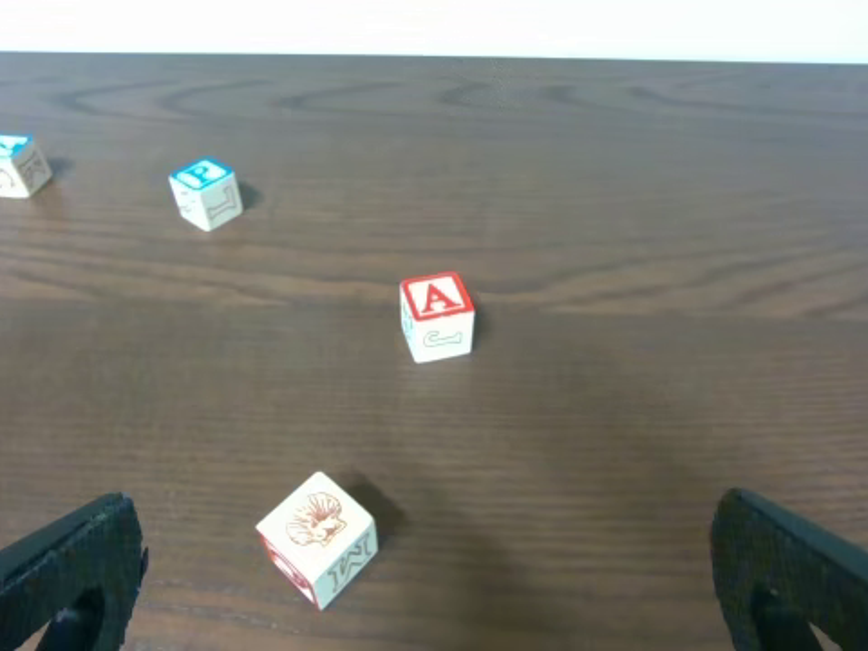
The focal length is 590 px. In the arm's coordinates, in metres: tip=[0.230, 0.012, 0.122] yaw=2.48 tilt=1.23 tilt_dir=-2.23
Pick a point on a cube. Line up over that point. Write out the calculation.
Cube: pixel (436, 310)
Spot straight below the gripper: below the picture
Gap right in the picture ≈ 0.006 m
Gap up in the picture ≈ 0.161 m
Picture right, in the arm's axes = (cos(yaw), sin(yaw)) = (cos(2.48), sin(2.48)) = (-0.789, 0.614)
Picture up, in the arm's axes = (-sin(yaw), cos(yaw)) = (-0.614, -0.789)
Move = gap right · picture right + gap up · picture up = 0.006 · (-0.789, 0.614) + 0.161 · (-0.614, -0.789) = (-0.104, -0.123) m
Target = tip + move = (0.230, 0.012) + (-0.104, -0.123) = (0.126, -0.111) m
Length of the move = √((-0.104)² + (-0.123)²) = 0.161 m
Lined up before moving (within 0.02 m)? 0.161 ≥ 0.02, so no
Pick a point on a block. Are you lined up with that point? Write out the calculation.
Block: pixel (317, 530)
Spot straight below the gripper: below the picture
Gap right in the picture ≈ -0.037 m
Gap up in the picture ≈ 0.052 m
Picture right, in the arm's axes = (cos(yaw), sin(yaw)) = (cos(2.48), sin(2.48)) = (-0.789, 0.614)
Picture up, in the arm's axes = (-sin(yaw), cos(yaw)) = (-0.614, -0.789)
Move = gap right · picture right + gap up · picture up = -0.037 · (-0.789, 0.614) + 0.052 · (-0.614, -0.789) = (-0.003, -0.064) m
Target = tip + move = (0.230, 0.012) + (-0.003, -0.064) = (0.227, -0.052) m
Length of the move = √((-0.003)² + (-0.064)²) = 0.064 m
Lined up (within 0.02 m)? 0.064 ≥ 0.02, so no
